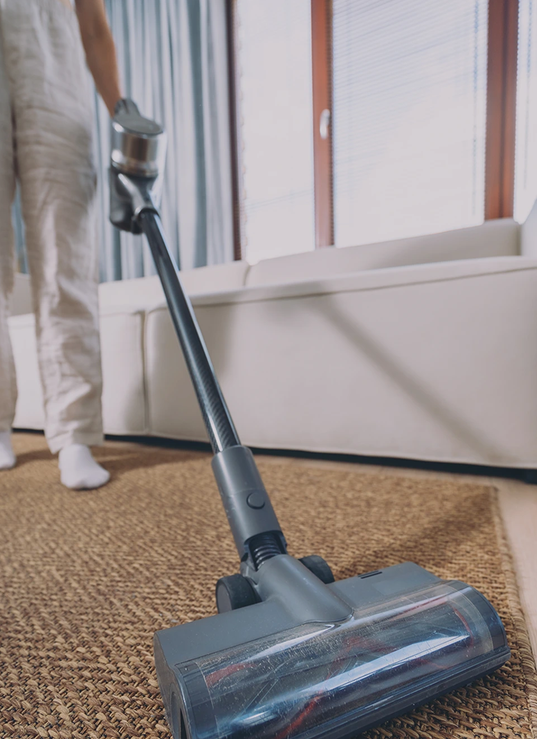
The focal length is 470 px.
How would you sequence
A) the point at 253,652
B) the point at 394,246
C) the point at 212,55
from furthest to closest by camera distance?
1. the point at 212,55
2. the point at 394,246
3. the point at 253,652

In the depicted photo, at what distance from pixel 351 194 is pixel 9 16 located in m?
2.00

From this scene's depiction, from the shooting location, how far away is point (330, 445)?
3.33ft

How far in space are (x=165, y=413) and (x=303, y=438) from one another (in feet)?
1.32

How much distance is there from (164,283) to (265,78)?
2770 millimetres

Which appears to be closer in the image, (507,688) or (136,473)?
(507,688)

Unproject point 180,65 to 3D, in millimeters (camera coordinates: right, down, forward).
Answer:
(-524, -1820, 2820)

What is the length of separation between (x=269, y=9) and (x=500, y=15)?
1.33 metres

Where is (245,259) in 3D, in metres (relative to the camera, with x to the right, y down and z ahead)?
(-0.14, -0.68, 2.91)

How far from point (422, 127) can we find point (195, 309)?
1.93 metres

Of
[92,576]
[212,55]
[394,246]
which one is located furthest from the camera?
[212,55]

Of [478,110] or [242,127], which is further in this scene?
[242,127]

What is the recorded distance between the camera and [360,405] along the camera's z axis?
971 mm

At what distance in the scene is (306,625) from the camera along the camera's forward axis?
0.27 metres

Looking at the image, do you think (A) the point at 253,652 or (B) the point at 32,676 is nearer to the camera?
(A) the point at 253,652

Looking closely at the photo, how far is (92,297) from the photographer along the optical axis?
1.00 metres

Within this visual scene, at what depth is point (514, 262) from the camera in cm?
82

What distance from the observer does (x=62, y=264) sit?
0.94 metres

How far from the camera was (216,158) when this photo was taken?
2782 mm

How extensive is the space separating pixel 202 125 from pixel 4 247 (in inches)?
86.4

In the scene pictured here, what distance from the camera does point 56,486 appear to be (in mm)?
873

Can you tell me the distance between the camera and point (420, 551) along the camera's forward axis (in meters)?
0.53

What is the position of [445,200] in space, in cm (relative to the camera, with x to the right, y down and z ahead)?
(89, -85, 237)
